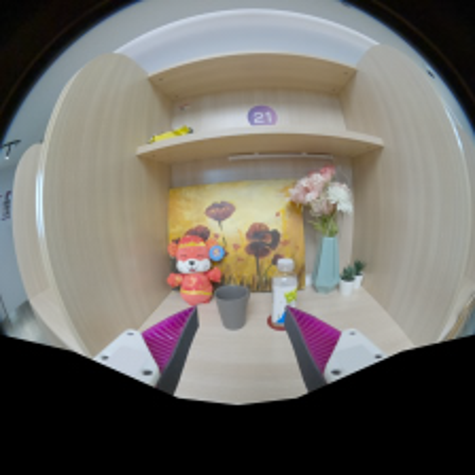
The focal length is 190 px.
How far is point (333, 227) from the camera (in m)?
0.537
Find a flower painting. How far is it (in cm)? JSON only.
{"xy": [255, 225], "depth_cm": 64.1}
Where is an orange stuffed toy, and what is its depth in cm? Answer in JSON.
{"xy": [191, 253], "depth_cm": 57.0}
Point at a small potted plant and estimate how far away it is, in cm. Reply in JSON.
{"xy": [346, 280], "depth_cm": 55.3}
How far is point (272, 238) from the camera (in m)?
0.633
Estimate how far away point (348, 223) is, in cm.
66.8
